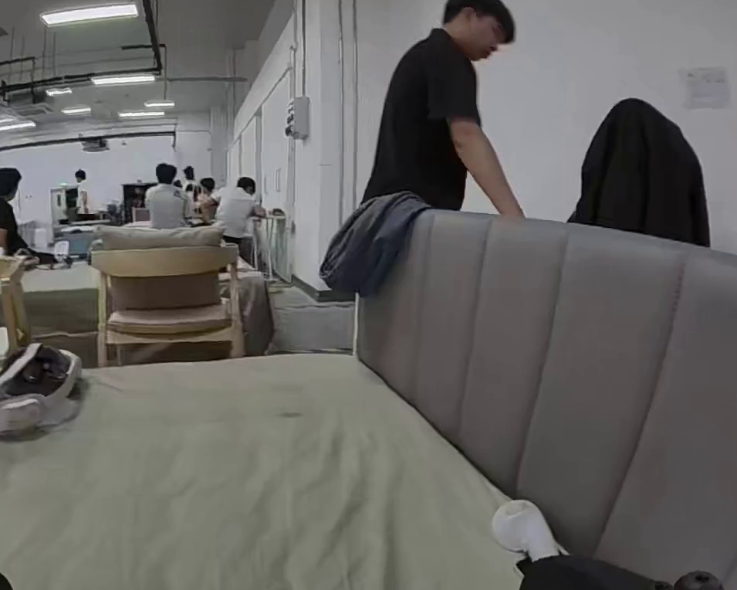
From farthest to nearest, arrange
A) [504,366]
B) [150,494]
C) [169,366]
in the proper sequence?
1. [169,366]
2. [504,366]
3. [150,494]

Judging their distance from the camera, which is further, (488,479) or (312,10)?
(312,10)

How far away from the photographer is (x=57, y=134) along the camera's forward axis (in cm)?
530.7

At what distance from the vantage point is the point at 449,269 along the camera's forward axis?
724 mm

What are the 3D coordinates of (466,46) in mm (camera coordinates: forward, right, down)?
(1187, 322, -735)

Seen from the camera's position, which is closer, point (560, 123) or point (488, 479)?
point (488, 479)

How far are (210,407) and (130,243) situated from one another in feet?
2.656

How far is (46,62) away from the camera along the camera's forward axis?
17.124 feet

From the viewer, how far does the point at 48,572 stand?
1.017 feet

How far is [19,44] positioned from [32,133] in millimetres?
1778

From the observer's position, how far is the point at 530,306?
55.4cm

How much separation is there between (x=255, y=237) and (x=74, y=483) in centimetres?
484.8

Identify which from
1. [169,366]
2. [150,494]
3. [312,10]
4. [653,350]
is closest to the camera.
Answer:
[653,350]

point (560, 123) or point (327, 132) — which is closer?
point (560, 123)

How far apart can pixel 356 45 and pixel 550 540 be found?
3.935 meters

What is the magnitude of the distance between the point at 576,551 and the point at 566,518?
44 mm

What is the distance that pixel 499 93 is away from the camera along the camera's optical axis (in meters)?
2.415

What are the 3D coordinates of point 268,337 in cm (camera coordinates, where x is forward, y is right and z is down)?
(211.6, -49.1, 20.5)

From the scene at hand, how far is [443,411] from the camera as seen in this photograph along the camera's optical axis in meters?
0.739

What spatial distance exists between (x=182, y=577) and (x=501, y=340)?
0.501m

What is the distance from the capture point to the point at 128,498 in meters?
0.465

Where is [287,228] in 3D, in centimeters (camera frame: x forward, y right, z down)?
(469.7, -85.9, -73.4)

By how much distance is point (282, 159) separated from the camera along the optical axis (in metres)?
4.751
